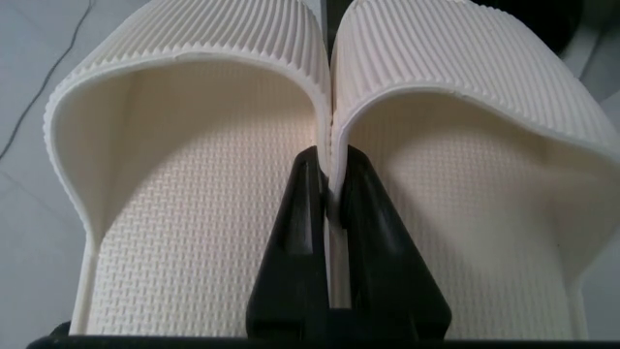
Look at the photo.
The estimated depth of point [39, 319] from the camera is 77.2 centimeters.
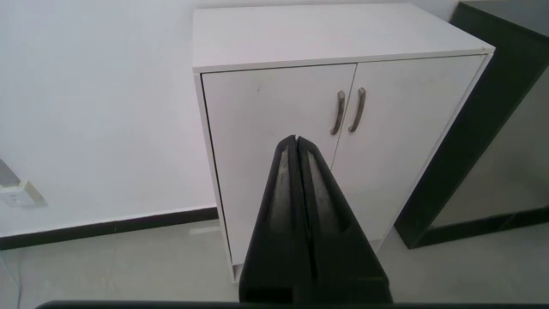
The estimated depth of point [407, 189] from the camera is 87.3 centimeters.
